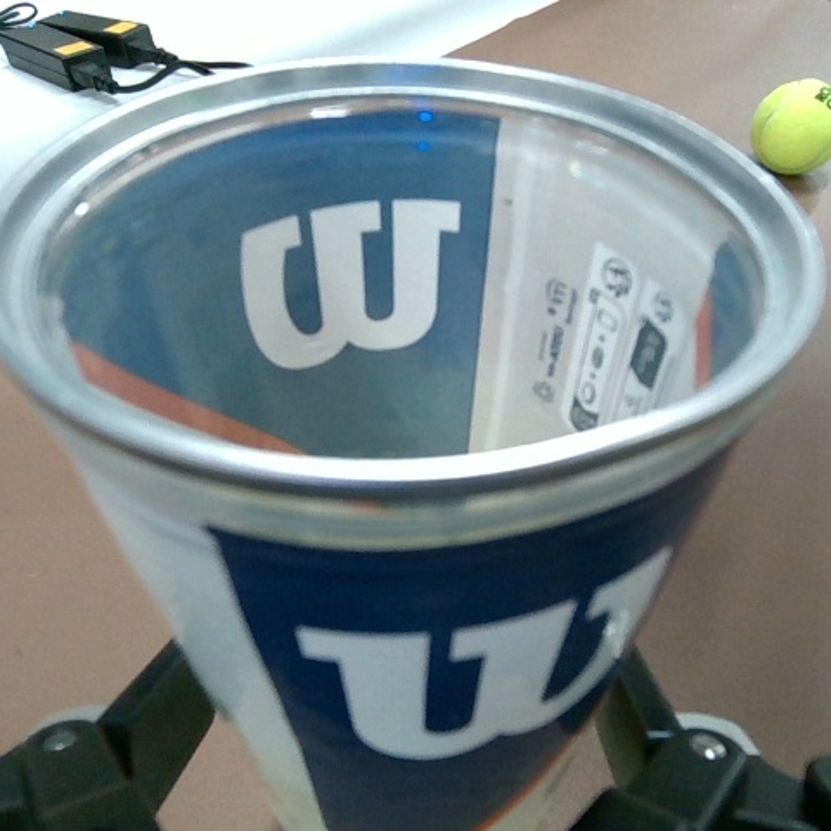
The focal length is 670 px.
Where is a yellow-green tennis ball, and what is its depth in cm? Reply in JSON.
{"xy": [798, 128], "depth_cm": 47.2}
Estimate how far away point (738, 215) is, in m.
0.095
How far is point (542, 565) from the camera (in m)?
0.068
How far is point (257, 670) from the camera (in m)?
0.079
